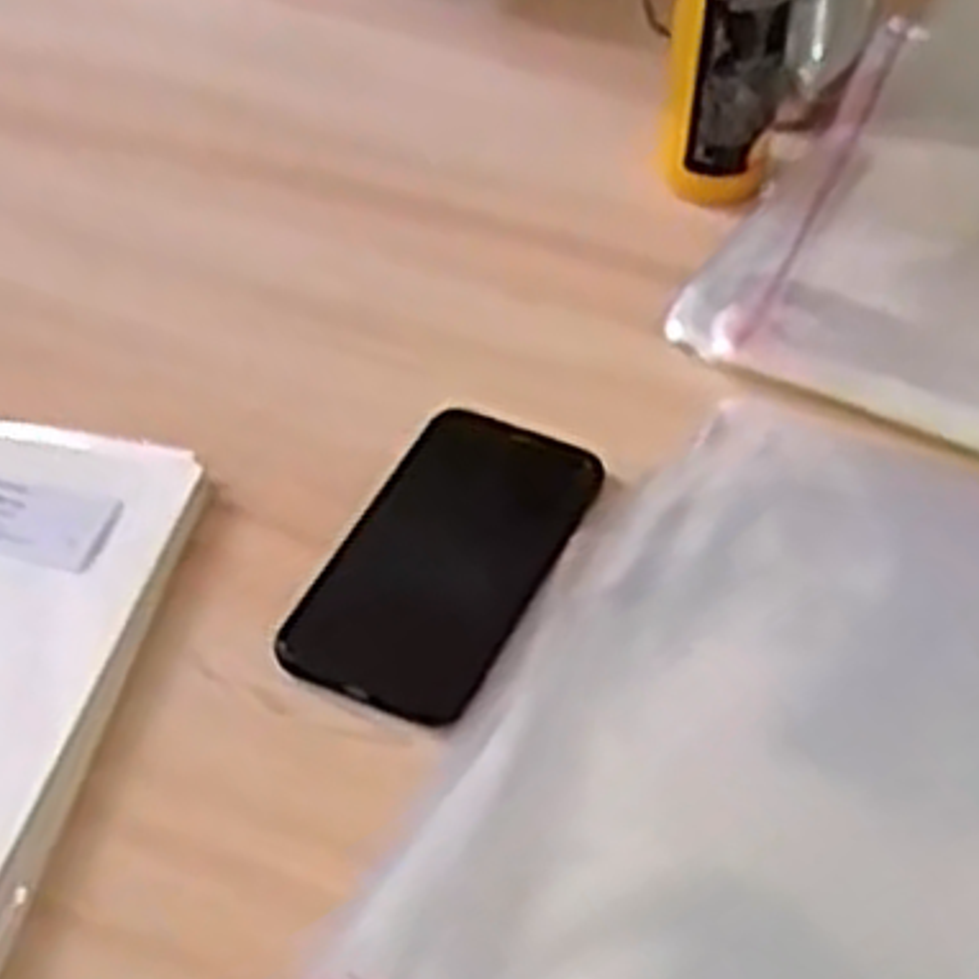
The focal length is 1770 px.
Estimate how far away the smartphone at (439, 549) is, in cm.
68.3
